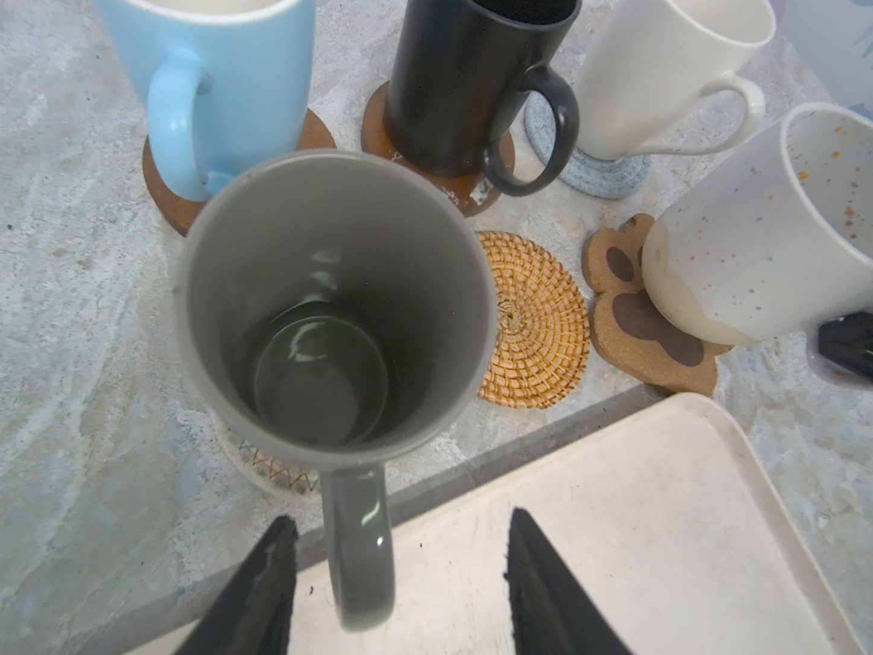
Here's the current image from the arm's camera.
**Question:** Determine whether the gripper is lined up with the grey cup at (330, 248) to a tolerance of 2.3 cm. (yes/no)
**Answer:** No.

**Question:** Determine whether the gripper is lined up with the plain brown disc at (315, 128) to a tolerance of 4 cm. (yes/no)
**Answer:** No.

**Question:** What planar nudge makes the fingers point straight at the speckled cream cup at (818, 228), in cm?
**Answer:** Right: 17.5 cm; up: 4.0 cm.

**Question:** Sideways distance, fingertips to the brown paw coaster at (638, 341), in cm?
**Answer:** Right: 15.8 cm.

**Question:** how much further does the gripper need to advance to be level with the grey cup at (330, 248)
Answer in cm.
**Answer:** 8.6 cm.

**Question:** How far away along the pointing direction is the brown paw coaster at (638, 341) from the gripper fingertips, in cm?
**Answer:** 15.6 cm.

